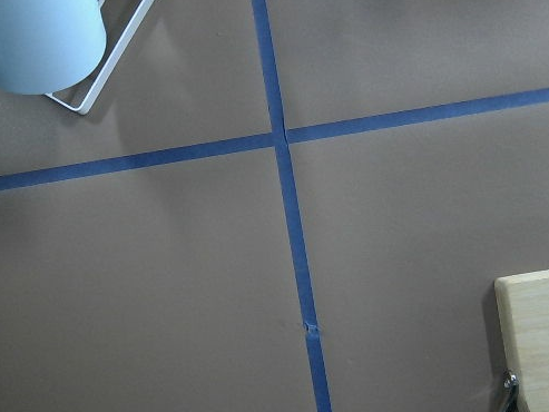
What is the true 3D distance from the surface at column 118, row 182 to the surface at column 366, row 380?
I get 216mm.
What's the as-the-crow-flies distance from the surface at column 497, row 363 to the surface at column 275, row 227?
approx 175mm
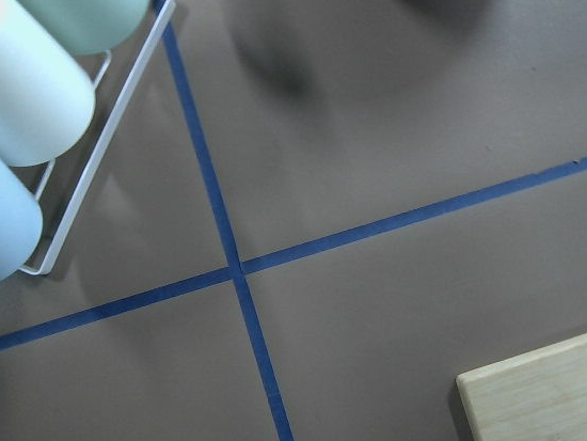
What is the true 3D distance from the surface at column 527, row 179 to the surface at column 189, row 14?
I get 280mm.
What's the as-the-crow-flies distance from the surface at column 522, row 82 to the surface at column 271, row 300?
approx 247mm
